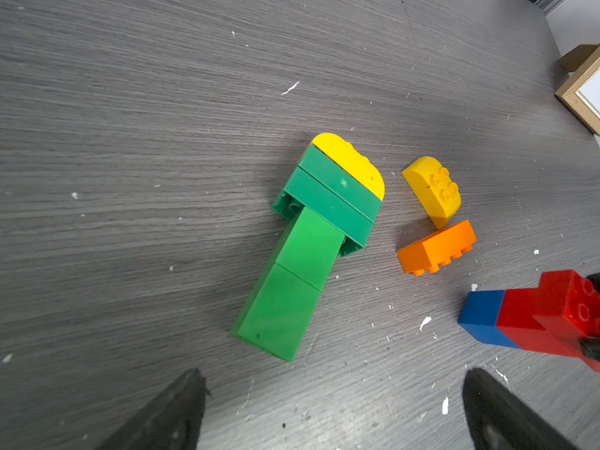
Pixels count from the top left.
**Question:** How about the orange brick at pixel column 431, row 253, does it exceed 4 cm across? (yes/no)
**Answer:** No

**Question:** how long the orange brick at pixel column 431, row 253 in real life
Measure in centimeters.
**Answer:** 6.7 cm

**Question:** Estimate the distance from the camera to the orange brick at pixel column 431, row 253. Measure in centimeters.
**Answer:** 20.2 cm

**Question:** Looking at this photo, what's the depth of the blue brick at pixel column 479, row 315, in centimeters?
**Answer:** 22.6 cm

